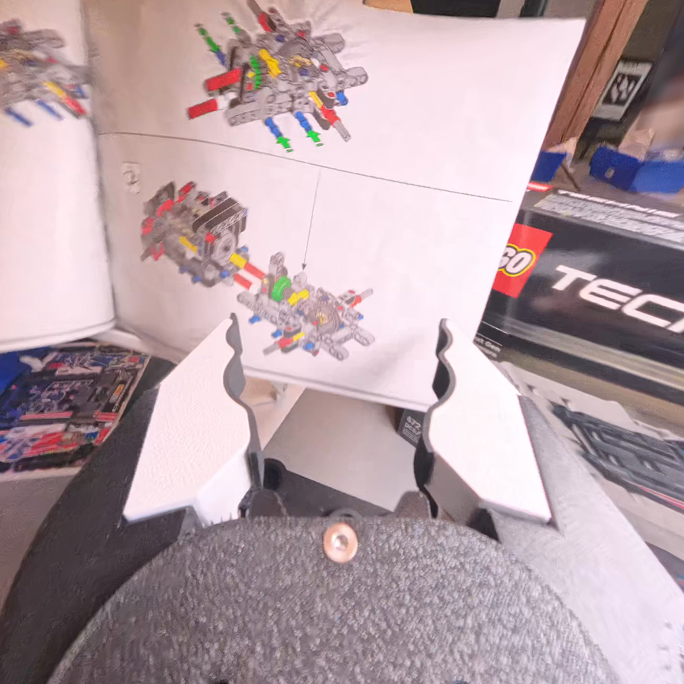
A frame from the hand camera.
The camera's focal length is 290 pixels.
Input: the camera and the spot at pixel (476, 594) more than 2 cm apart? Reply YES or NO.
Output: YES
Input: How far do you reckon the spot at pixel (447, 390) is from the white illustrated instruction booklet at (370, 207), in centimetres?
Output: 10.8
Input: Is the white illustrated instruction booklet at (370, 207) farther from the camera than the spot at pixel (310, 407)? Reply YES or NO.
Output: NO
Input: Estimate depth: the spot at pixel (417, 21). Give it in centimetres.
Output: 13.2
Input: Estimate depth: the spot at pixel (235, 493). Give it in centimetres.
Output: 6.8
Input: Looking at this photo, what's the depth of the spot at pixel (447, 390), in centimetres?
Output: 9.3
